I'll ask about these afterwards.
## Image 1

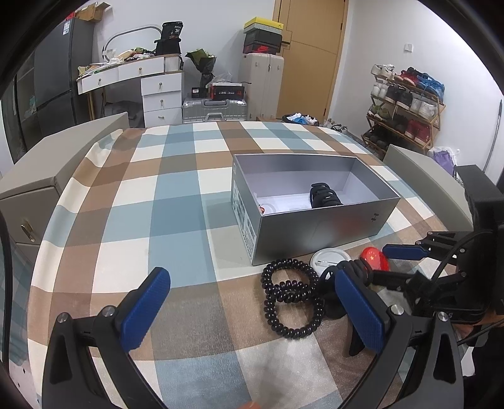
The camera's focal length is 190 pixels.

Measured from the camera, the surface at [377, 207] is 17.2 centimetres away.
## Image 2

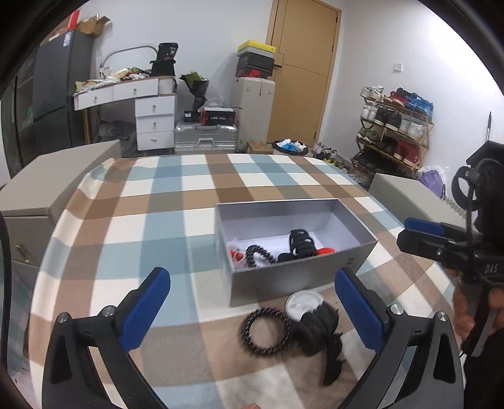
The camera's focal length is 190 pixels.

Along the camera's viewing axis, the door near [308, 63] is 165.2 centimetres out.
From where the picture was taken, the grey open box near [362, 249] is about 19.5 centimetres away.
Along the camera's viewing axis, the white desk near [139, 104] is 115.6 centimetres out.
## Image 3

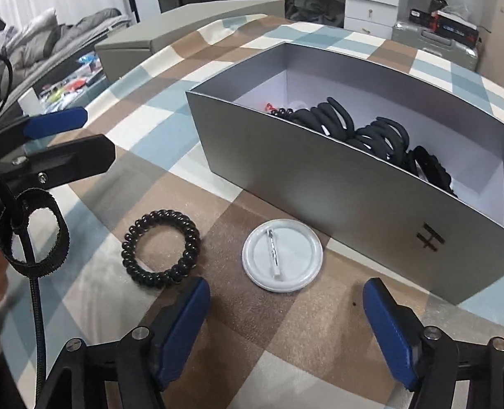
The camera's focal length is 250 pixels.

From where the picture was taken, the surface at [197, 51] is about 36.1 centimetres away.
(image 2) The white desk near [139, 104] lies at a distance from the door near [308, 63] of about 184.4 centimetres.
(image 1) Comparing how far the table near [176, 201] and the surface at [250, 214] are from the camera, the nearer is the surface at [250, 214].
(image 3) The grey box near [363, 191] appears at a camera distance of 9.4 centimetres.
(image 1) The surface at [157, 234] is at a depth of 18.8 centimetres.
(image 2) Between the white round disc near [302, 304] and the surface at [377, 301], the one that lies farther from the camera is the white round disc near [302, 304].
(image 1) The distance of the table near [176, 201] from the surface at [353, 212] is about 19.9 centimetres.
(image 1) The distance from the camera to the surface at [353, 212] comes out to 16.2 centimetres.
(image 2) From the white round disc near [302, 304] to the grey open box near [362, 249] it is 9.2 centimetres.
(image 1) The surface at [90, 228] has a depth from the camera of 17.6 centimetres.
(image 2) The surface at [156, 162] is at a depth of 43.8 centimetres.
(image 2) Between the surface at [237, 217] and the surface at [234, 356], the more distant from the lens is the surface at [237, 217].
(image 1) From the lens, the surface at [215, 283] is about 15.8 centimetres away.
